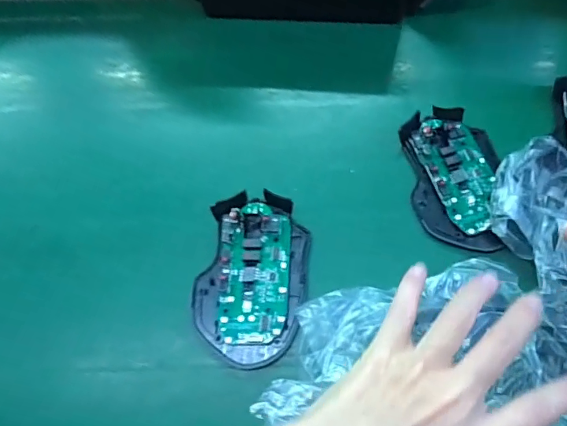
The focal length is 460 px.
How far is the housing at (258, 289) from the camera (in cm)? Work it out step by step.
Endpoints: (272, 192), (233, 366)
Physical span ≈ 12.0 cm
Span in the image = √((272 − 233)² + (366 − 192)²) = 178 px
Depth = focal length × physical span / span in the image = 460 × 12.0 / 178 = 31.0 cm
